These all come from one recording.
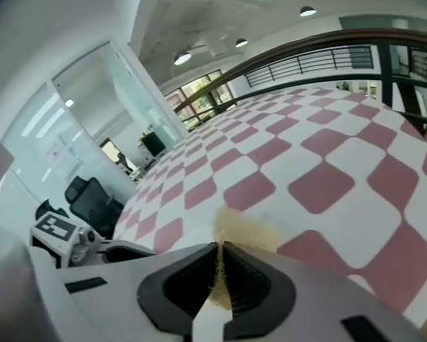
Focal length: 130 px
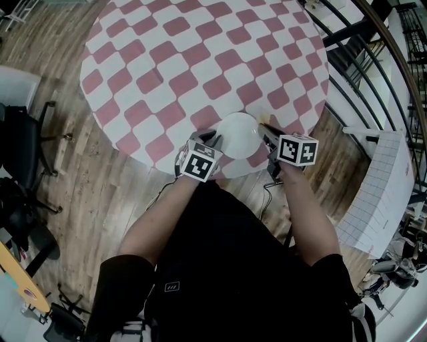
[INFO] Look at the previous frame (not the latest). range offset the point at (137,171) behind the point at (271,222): 115.3 in
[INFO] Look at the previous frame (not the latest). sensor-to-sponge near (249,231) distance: 4.4 in
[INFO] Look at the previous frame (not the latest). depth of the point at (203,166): 13.8 in
